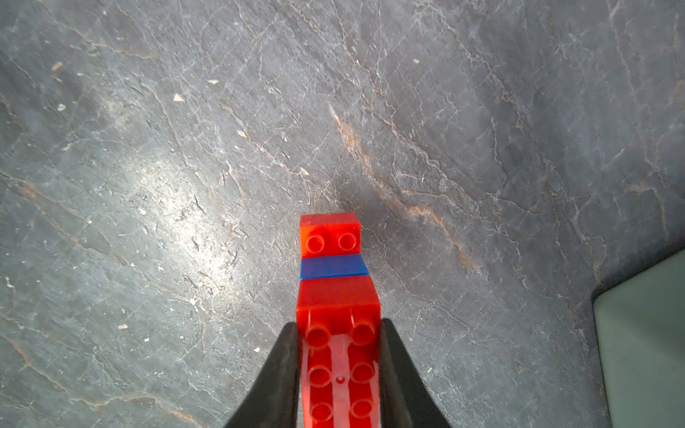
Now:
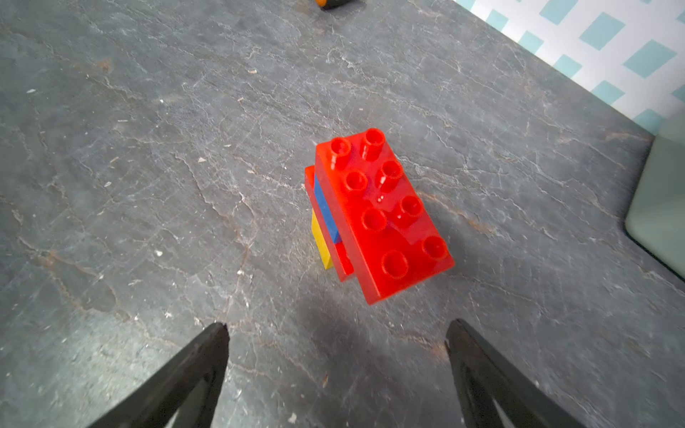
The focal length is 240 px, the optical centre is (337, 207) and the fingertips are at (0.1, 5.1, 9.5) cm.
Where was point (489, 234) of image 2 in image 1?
[470, 269]
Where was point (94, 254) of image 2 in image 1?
[74, 197]
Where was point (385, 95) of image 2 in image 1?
[465, 39]
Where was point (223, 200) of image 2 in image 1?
[207, 166]
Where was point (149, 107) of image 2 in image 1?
out of view
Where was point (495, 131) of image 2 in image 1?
[570, 152]
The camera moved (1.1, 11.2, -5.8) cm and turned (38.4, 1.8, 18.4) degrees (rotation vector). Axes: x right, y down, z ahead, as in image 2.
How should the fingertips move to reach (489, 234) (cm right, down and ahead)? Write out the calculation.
Match in image 1: (470, 269)
Lens distortion: small
With the camera's turn undone = (470, 269) rotated by (-38.4, -1.8, -18.4) degrees = (569, 429)
Parallax in y = 429 - 234 = 195 px
Pixels from centre = 429 - 207 = 222 px
Depth = (focal length * move down - pixels from centre * move ahead) / parallax = (240 * 11.2 - 222 * (-5.8)) / 195 = (2688 - (-1287.6)) / 195 = 3975.6 / 195 = 20.4 cm
Right of the camera = (x - centre x) * depth / focal length = (489 - 337) * 20.4 / 240 = 12.9 cm
Down from the camera = (y - centre y) * depth / focal length = (234 - 207) * 20.4 / 240 = 2.3 cm
Offset = (right, down, depth) - fingertips = (12.9, 2.3, 20.4) - (0.1, 5.1, 9.5) = (12.8, -2.8, 10.9) cm
Would closing now pinch that exact spot? no
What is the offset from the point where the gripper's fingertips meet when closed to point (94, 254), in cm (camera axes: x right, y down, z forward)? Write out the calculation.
Match in image 1: (74, 197)
Lens distortion: small
With the camera's turn undone = (74, 197) rotated by (-38.4, -1.8, -18.4) degrees = (-16, 529)
Parallax in y = 529 - 254 = 275 px
Pixels from centre = 529 - 207 = 322 px
Depth = (focal length * move down - pixels from centre * move ahead) / parallax = (240 * 11.2 - 322 * (-5.8)) / 275 = (2688 - (-1867.6)) / 275 = 4555.6 / 275 = 16.6 cm
Right of the camera ~ -16.9 cm
Down from the camera ~ 3.1 cm
Offset = (right, down, depth) - fingertips = (-16.9, 3.1, 16.6) - (0.1, 5.1, 9.5) = (-17.0, -2.0, 7.1) cm
Would closing now pinch that exact spot? no
